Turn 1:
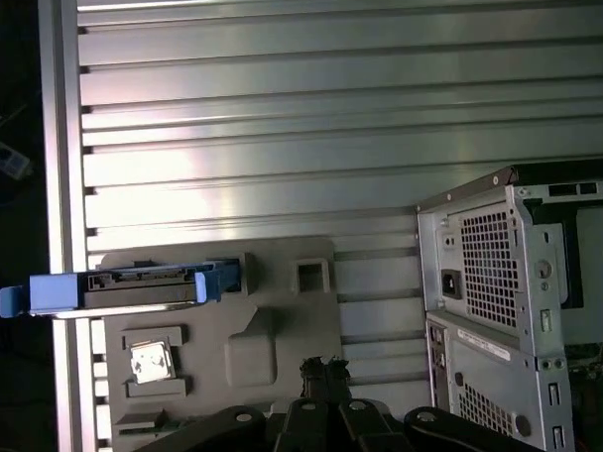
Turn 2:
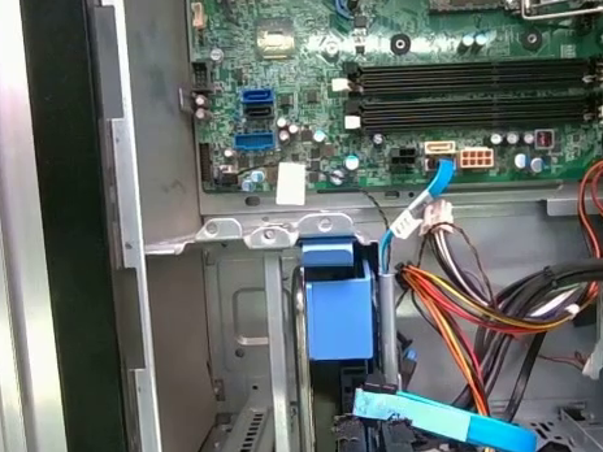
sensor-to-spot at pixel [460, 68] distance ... 30.0 cm
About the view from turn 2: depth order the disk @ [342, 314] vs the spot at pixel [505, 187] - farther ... the spot at pixel [505, 187]
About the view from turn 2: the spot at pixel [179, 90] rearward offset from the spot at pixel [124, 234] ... 13.2 cm
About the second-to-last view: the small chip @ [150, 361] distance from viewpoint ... 34.2 cm
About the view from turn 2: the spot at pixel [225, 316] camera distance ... 33.7 cm
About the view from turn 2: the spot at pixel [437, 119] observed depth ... 30.2 cm
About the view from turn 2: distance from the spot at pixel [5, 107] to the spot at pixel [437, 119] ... 27.3 cm
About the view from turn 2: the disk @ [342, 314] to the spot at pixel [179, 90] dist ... 18.3 cm
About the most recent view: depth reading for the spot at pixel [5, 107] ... 34.5 cm
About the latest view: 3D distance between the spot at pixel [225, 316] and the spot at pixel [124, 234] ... 18.3 cm
